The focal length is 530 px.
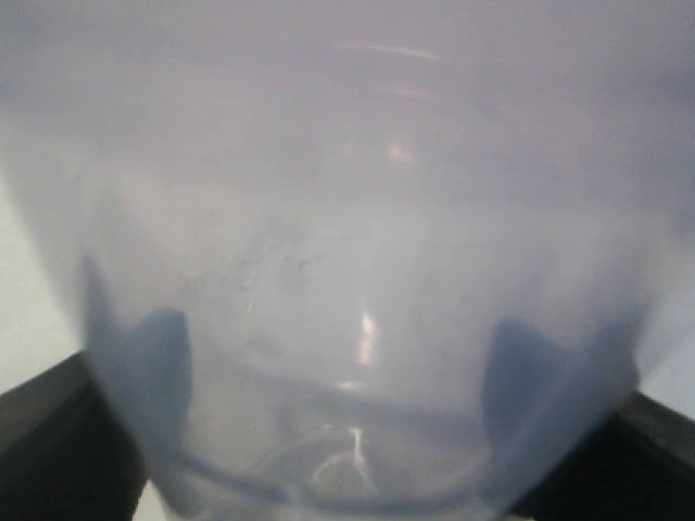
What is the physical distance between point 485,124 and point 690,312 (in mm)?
132

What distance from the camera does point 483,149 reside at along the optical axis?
0.281 meters

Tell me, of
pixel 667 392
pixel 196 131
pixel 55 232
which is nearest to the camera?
pixel 667 392

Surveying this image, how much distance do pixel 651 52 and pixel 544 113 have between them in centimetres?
7.2

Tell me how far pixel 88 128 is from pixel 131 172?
0.040m

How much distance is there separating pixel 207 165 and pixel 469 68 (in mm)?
157

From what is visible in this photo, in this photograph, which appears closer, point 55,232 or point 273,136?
point 55,232

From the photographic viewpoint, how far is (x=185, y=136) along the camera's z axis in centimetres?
27.5

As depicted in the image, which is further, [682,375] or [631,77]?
[631,77]

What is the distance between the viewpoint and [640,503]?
7.8 centimetres

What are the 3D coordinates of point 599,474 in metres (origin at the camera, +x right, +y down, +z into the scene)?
(0.040, 0.038, 0.085)

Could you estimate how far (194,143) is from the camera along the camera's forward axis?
272mm

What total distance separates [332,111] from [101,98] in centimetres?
12.3

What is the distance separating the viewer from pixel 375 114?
0.292 meters

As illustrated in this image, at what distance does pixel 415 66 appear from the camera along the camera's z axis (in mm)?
308

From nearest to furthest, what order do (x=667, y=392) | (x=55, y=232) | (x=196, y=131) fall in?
1. (x=667, y=392)
2. (x=55, y=232)
3. (x=196, y=131)

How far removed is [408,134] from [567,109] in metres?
0.089

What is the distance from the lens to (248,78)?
299 mm

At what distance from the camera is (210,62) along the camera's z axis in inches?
11.89

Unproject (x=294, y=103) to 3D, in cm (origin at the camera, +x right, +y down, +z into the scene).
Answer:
(-2.8, -7.3, 29.3)

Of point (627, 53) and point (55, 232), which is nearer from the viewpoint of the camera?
point (55, 232)

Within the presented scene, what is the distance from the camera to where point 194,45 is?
0.306 metres

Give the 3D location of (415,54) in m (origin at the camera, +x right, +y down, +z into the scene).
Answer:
(0.040, -0.105, 0.310)
